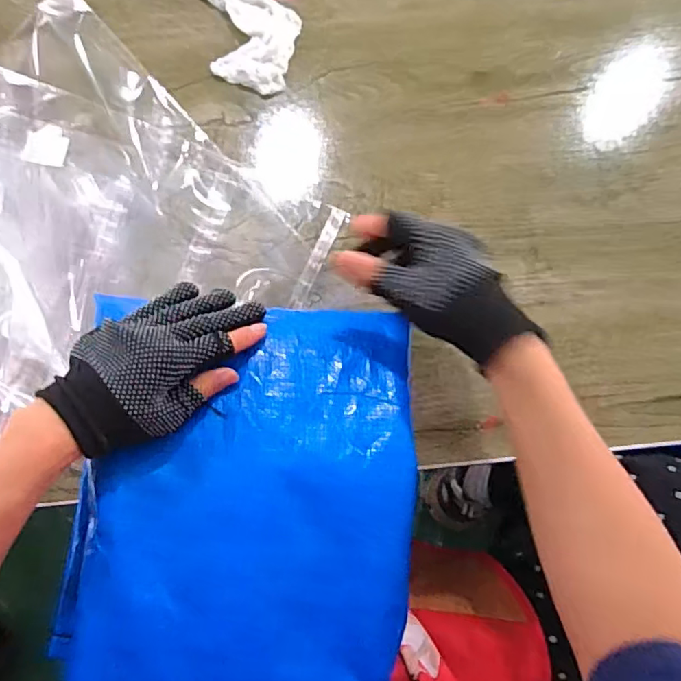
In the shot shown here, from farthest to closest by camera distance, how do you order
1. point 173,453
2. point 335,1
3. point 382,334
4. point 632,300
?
point 335,1, point 632,300, point 382,334, point 173,453

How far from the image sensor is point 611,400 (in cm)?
49.8

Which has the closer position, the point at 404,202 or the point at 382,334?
the point at 382,334

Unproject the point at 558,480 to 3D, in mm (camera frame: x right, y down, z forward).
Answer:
(132, 90, 349)

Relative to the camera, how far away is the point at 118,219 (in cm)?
49.6

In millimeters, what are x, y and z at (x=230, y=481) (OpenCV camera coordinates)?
(-78, 99, 359)

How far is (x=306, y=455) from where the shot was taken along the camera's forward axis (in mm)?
372

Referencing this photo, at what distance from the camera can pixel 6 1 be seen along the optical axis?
0.57m

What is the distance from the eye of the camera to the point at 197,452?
0.36m

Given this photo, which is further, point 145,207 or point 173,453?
point 145,207

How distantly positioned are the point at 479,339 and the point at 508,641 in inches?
10.03

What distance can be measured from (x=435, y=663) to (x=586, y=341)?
310 mm

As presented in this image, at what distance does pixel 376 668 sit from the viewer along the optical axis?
0.35 meters

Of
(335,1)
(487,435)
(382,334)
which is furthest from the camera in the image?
(335,1)

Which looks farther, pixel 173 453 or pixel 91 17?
pixel 91 17

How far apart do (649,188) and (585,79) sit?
121mm

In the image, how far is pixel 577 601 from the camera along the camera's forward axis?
1.123ft

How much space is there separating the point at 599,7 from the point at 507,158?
0.20 m

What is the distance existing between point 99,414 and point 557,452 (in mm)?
294

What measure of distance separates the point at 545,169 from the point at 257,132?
27.0cm

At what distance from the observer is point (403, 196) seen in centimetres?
54.1

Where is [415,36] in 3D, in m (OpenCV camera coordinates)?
(0.066, -0.292, 0.596)

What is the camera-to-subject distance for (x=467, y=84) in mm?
585
